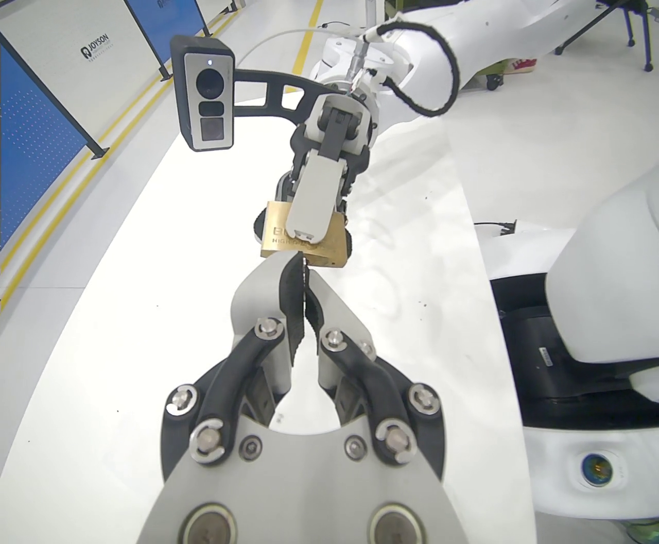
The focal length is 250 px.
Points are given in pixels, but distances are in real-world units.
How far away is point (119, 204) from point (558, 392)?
7.338 feet

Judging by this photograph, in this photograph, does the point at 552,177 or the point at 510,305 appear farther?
the point at 552,177

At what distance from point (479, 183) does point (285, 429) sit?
1431 mm

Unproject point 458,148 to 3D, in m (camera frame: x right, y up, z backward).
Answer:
(0.832, 0.718, -1.352)

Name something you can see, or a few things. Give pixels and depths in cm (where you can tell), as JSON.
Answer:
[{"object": "key", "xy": [307, 264]}, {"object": "padlock", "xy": [273, 237], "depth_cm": 12.5}]

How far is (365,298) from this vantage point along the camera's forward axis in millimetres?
295

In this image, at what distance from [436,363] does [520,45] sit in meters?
0.403

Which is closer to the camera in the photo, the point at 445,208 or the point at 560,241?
the point at 445,208

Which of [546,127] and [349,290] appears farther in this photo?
[546,127]

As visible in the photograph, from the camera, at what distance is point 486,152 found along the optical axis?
1.297m

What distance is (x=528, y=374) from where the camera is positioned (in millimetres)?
515

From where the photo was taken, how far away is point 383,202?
1.195 feet

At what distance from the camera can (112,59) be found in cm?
201.1

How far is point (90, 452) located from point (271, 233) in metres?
0.347

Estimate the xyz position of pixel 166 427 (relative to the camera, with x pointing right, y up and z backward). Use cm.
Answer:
(-4.0, -4.2, -6.5)

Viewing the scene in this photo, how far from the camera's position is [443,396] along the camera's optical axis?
8.99 inches

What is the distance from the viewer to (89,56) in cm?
181.5

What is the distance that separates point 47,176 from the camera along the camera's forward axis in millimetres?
1635
